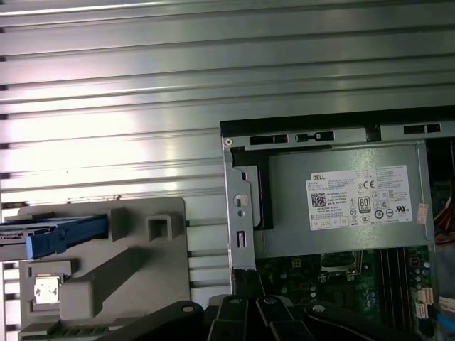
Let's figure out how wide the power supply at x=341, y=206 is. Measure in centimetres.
7.9 cm, roughly.
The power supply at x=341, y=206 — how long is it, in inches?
4.7 in or so.
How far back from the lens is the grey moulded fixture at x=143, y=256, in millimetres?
Somewhere near 361 mm.
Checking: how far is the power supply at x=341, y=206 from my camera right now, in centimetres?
The camera is 20.9 cm from the power supply at x=341, y=206.
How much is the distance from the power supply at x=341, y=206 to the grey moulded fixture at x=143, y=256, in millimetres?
I get 260 mm.
